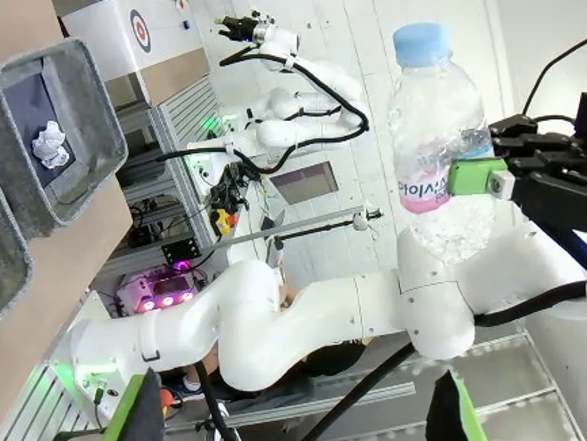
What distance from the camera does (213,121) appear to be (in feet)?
8.177

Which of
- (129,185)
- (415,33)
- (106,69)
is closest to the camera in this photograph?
(415,33)

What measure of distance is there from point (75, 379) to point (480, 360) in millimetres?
3390

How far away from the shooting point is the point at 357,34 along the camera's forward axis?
123.84 inches

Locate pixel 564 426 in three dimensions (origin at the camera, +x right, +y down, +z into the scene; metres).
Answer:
(1.927, 1.394, 2.879)

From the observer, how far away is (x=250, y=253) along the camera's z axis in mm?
2324

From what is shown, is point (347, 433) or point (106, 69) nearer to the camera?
point (106, 69)

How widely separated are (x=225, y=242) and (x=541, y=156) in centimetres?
181.0

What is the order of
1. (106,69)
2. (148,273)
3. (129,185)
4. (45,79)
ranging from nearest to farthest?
1. (45,79)
2. (106,69)
3. (129,185)
4. (148,273)

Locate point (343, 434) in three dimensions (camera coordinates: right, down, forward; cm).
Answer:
(37.6, 153.9, 331.9)

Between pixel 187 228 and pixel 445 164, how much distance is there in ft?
6.028

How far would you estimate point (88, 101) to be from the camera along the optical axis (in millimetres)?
757

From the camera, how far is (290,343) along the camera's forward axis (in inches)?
30.53

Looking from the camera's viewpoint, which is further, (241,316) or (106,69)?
(106,69)

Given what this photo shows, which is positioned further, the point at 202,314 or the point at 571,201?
the point at 202,314

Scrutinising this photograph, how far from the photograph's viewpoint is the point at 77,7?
96.06 inches

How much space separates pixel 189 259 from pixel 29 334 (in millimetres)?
1531

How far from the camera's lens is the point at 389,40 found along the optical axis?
3.145m

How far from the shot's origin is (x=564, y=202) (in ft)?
0.889

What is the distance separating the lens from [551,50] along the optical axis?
244.0 cm

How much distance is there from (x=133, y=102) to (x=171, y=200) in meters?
0.523

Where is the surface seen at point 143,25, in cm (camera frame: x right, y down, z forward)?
(-57.3, -76.9, 175.8)

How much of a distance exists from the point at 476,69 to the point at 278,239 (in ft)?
5.921
